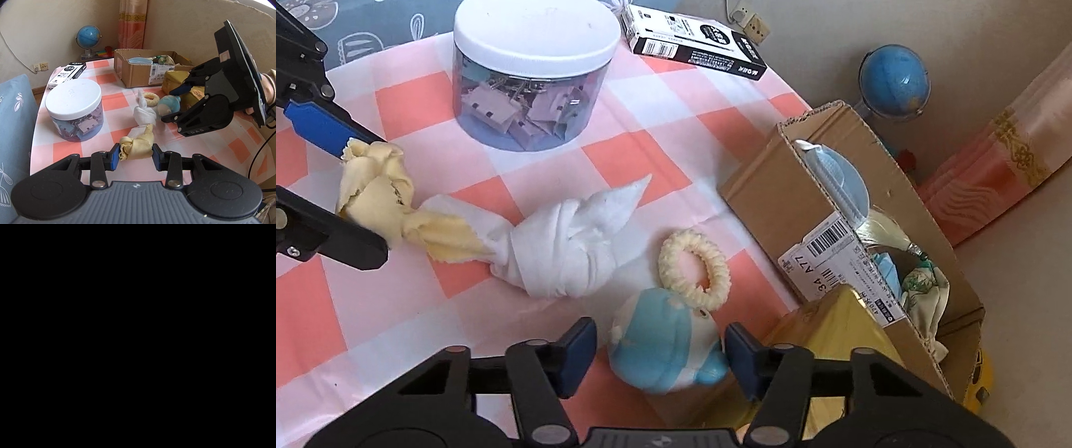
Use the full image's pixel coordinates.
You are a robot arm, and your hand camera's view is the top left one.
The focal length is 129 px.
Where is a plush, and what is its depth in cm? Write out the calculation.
Position in the image: (168, 106)
Opposite edges: (157, 108), (180, 101)
Size in pixels = sqrt((180 - 157)^2 + (108 - 101)^2) = 24 px
True size: about 4.9 cm
Distance = focal length * true size / size in pixels = 129 * 4.9 / 24 = 26.3 cm
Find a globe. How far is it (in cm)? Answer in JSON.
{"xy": [87, 40], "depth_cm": 85.8}
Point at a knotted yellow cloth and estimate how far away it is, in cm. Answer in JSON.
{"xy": [136, 146], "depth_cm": 13.4}
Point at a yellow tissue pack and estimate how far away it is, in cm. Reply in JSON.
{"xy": [174, 80], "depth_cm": 28.2}
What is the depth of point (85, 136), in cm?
20.6
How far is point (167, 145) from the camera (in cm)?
21.9
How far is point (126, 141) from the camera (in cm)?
13.9
